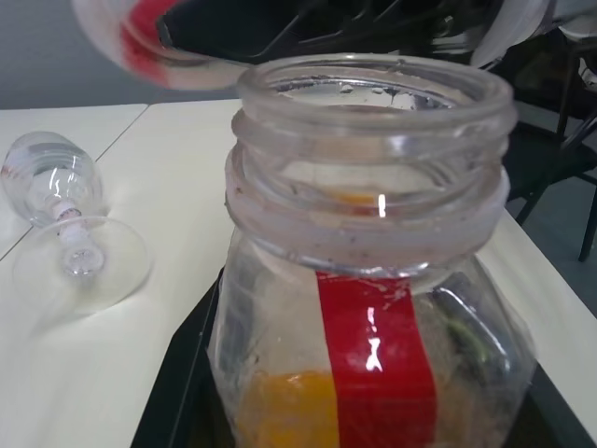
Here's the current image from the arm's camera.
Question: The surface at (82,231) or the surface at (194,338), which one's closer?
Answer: the surface at (194,338)

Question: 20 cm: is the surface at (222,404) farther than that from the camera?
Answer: nope

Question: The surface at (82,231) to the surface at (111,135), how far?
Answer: 27.3 cm

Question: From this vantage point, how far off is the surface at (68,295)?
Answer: 24.5 cm

